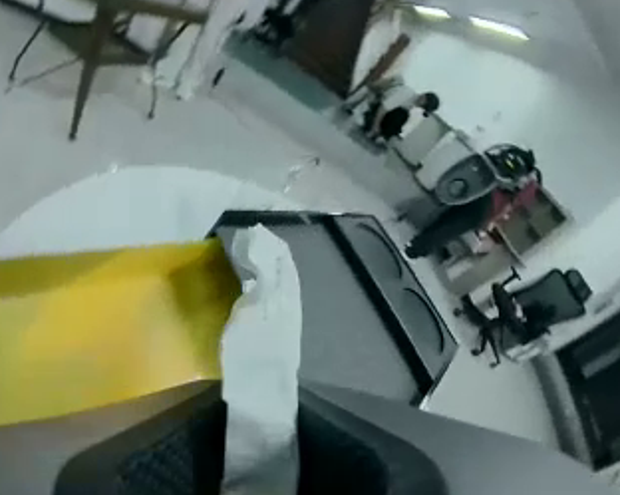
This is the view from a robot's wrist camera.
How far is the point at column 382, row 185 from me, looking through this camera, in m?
Depth: 3.110 metres.

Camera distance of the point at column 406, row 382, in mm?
Roughly 268 millimetres from the viewpoint.

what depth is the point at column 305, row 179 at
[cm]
Roughly 221.0 centimetres from the viewpoint.

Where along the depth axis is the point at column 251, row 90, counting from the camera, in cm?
It's roughly 233.1 centimetres from the lens.

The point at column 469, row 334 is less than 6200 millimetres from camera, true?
Yes

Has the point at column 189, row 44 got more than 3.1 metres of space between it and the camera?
No

